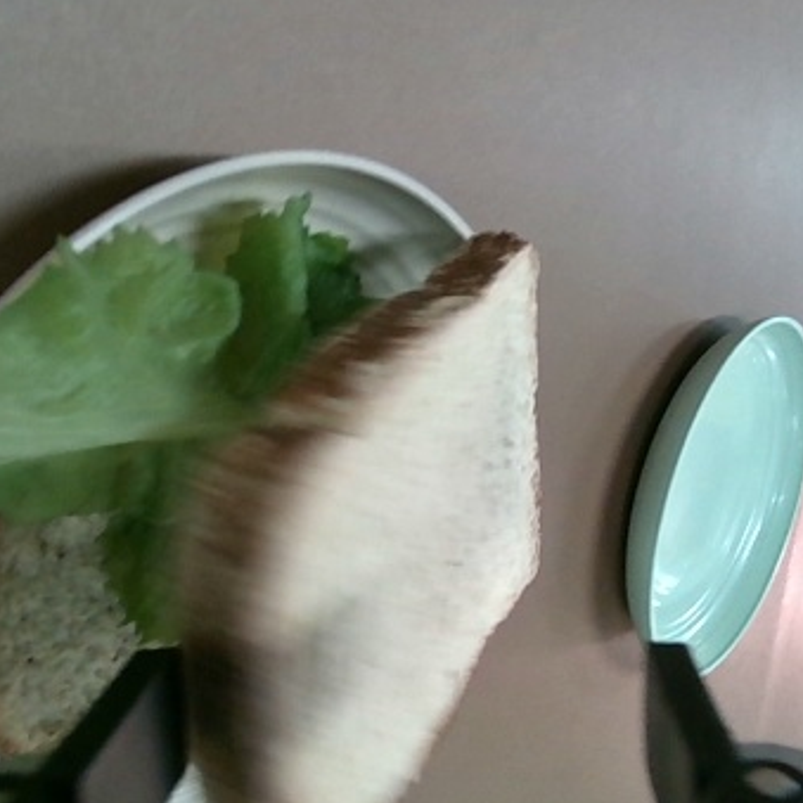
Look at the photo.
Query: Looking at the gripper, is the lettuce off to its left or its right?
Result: left
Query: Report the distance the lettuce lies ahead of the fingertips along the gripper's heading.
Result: roughly 0.8 cm
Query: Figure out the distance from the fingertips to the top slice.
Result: roughly 2.6 cm
